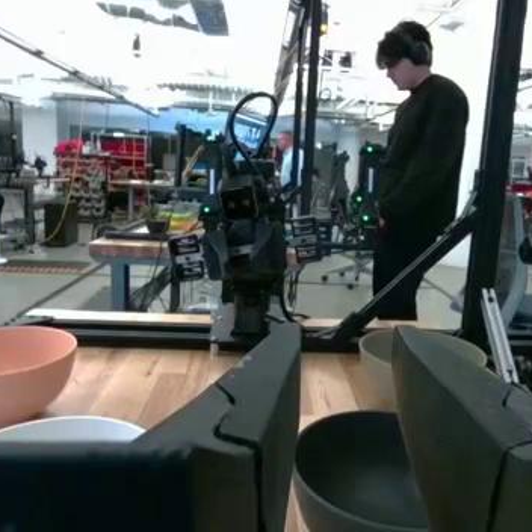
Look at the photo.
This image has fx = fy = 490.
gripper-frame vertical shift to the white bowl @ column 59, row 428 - Down by 19.7 centimeters
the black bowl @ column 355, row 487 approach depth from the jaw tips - 23.0 centimeters
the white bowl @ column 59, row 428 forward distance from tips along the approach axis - 21.8 centimeters
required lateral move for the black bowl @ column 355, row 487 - Right
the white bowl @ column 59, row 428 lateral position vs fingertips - Left by 20.8 centimeters
